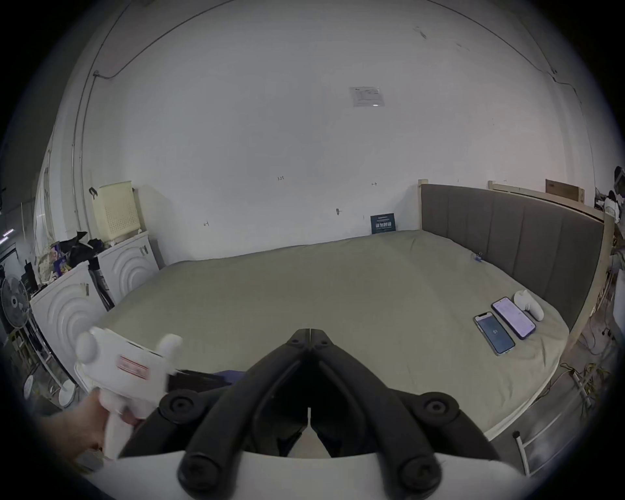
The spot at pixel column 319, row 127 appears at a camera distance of 1015 mm.
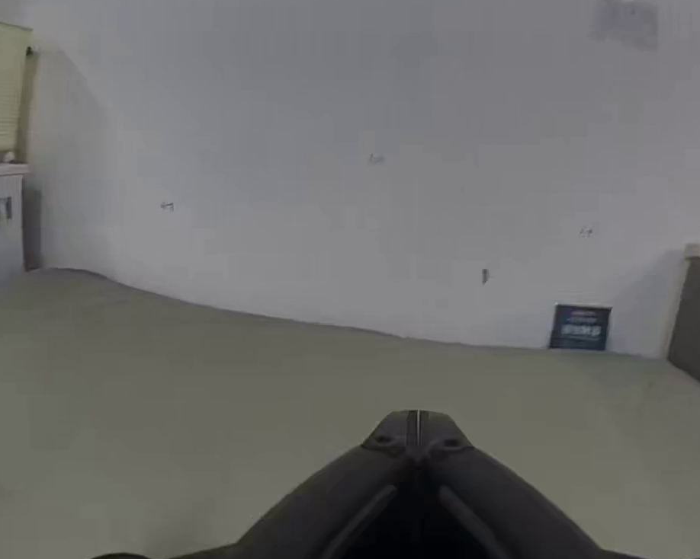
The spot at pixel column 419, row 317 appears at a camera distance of 1188 mm.
